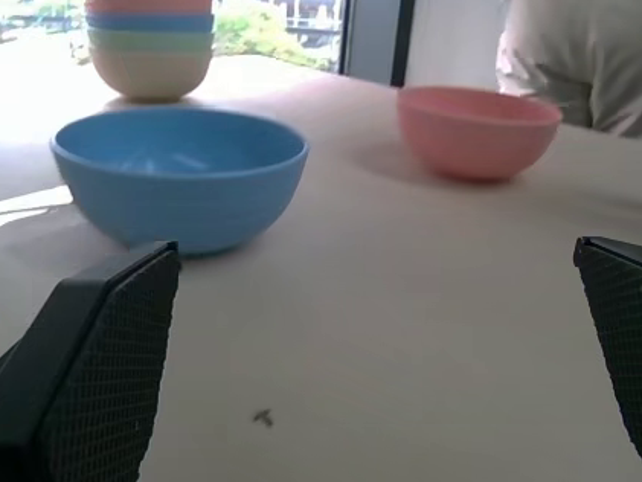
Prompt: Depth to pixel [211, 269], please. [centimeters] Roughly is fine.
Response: Depth: 31 cm.

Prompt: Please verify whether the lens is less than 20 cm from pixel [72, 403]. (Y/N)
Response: Y

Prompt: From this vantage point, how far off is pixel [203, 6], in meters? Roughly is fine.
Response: 0.60 m or so.

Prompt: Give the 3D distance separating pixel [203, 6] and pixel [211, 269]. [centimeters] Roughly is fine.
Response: Straight line: 39 cm.

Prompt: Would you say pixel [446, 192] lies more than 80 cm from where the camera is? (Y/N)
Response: N

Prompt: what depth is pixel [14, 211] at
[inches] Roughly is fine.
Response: Its depth is about 14 in.

